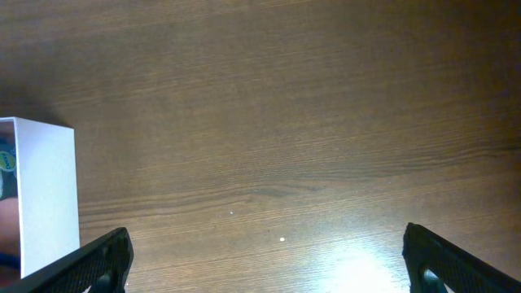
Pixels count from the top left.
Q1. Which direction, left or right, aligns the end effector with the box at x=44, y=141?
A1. left

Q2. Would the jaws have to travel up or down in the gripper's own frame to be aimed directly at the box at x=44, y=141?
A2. down

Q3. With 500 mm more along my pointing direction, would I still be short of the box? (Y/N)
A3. N

